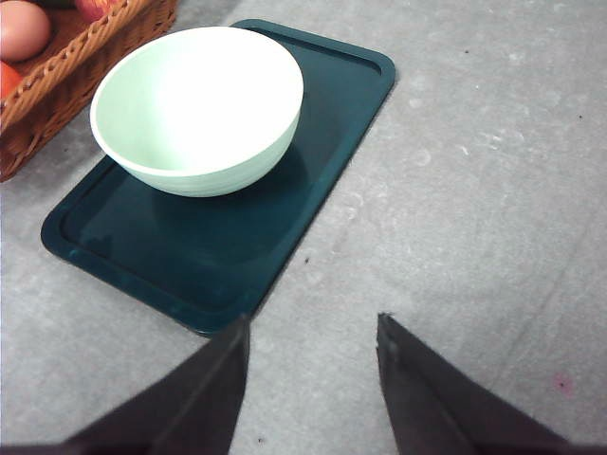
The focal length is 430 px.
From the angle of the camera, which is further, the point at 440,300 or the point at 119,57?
the point at 119,57

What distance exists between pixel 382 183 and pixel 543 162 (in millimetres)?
116

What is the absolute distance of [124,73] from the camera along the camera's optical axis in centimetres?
28.4

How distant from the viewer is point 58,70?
0.939 ft

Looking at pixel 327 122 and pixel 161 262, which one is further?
pixel 327 122

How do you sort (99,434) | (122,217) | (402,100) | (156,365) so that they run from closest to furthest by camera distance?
(99,434), (156,365), (122,217), (402,100)

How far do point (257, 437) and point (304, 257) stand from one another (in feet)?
0.353

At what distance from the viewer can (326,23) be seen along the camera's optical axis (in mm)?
402

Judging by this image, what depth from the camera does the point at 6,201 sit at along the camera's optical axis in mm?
313

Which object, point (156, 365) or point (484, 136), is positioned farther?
point (484, 136)

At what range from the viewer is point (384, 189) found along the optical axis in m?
0.303

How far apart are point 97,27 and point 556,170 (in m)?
0.336

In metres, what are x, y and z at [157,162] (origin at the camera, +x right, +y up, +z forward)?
(-0.106, 0.044, 0.296)

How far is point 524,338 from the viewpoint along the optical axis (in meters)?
0.246

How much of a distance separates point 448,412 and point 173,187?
0.215 metres

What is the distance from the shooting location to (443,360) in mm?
97

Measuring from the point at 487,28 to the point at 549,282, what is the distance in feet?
0.806

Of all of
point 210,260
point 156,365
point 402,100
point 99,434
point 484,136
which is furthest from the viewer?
point 402,100

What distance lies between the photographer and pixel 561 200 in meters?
0.292

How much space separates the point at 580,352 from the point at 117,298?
0.275m

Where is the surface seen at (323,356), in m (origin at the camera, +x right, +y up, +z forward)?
(0.007, -0.075, 0.246)

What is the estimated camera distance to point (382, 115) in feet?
1.115

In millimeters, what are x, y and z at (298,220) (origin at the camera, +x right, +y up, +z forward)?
(-9, 4, 287)
